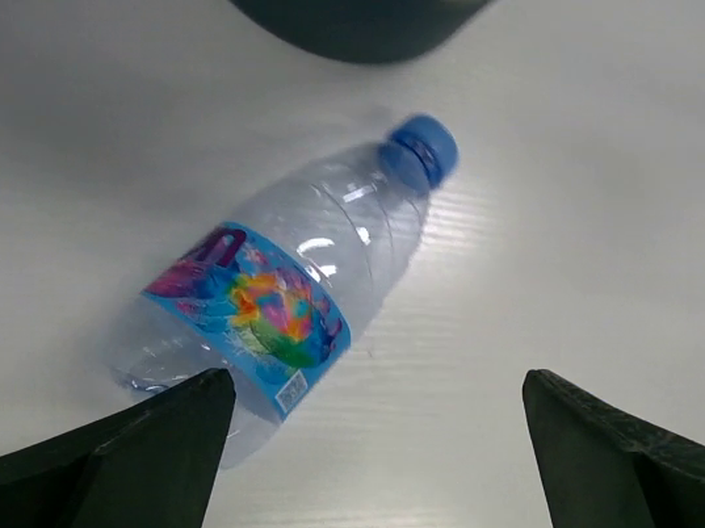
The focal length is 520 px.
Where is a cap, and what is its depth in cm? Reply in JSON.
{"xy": [423, 134], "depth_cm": 22.4}
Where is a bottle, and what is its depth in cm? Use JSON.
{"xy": [268, 301], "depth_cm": 15.6}
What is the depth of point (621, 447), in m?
0.087
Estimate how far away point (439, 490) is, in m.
0.256
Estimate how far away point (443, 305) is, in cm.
25.9
